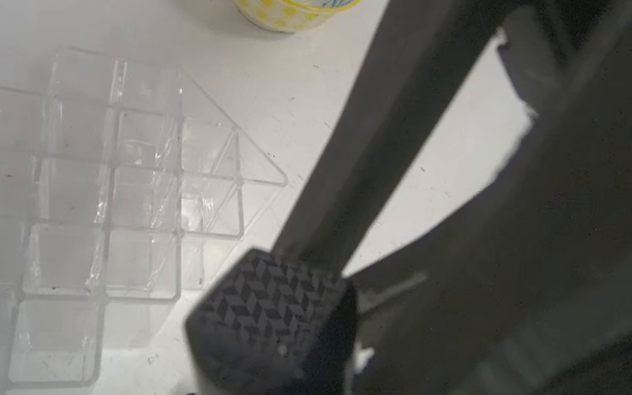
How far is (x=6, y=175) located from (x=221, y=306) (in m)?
0.235

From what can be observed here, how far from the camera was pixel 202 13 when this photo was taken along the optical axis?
1.198 ft

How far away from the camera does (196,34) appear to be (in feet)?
1.157

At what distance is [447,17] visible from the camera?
0.067 metres

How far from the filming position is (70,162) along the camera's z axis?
0.268m

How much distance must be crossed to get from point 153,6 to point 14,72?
0.110m

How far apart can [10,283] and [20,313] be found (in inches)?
0.58

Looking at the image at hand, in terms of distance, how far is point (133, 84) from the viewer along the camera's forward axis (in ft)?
1.014

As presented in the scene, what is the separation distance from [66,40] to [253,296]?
29.6cm

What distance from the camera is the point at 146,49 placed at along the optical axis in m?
0.326

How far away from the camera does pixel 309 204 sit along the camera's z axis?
3.08 inches

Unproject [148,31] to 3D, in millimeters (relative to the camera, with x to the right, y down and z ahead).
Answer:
(-116, -107, 334)

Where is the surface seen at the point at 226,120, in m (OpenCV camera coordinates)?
(-0.059, -0.048, 0.330)

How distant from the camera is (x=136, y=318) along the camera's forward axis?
0.249m

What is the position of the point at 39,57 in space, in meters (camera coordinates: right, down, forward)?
(-0.168, -0.079, 0.288)

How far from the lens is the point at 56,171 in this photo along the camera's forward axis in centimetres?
26.3
